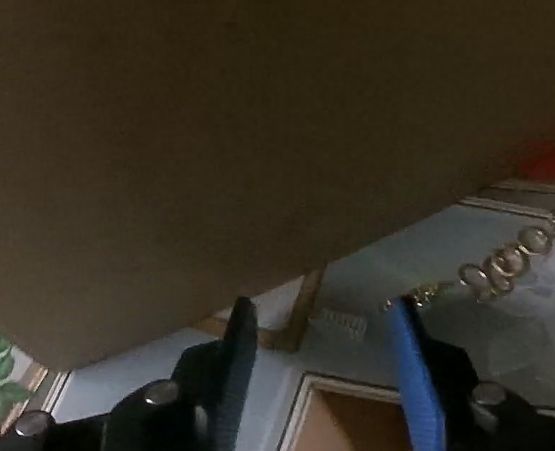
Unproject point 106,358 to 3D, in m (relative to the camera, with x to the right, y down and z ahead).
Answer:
(-0.058, 0.044, 0.134)

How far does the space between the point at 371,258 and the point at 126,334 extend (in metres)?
0.084

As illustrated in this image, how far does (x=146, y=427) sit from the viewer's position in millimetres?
69

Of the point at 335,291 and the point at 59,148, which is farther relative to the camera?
the point at 335,291

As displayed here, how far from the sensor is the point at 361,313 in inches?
5.27

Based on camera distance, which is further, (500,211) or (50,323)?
(500,211)

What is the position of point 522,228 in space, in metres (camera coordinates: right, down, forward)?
(0.090, 0.002, 0.144)

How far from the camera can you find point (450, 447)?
0.064m

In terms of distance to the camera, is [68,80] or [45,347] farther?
[45,347]

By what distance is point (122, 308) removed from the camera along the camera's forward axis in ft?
0.386

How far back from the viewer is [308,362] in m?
0.126

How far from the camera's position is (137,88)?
7.3 cm

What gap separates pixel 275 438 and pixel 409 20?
0.111 meters

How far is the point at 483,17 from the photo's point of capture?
3.48 inches

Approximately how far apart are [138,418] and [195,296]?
0.193 ft

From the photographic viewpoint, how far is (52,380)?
131 millimetres

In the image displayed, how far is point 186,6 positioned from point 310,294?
9.9 centimetres

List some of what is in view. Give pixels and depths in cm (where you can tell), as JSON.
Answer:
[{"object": "tall cardboard box", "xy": [245, 97], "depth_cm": 8.3}, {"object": "gold chain bracelet", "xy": [514, 259]}]
